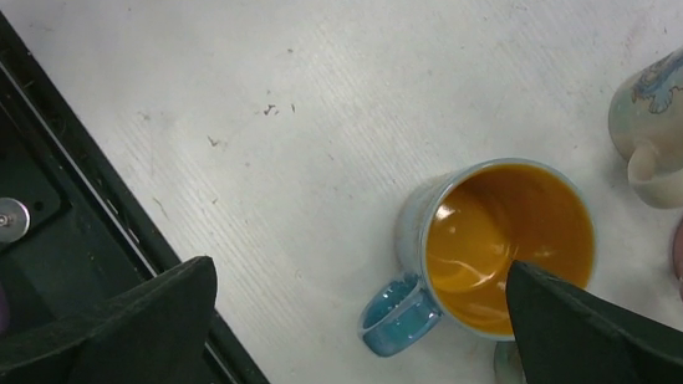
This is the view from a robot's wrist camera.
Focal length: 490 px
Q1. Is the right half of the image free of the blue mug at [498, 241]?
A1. No.

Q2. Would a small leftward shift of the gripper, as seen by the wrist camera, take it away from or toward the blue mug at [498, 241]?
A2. Away from.

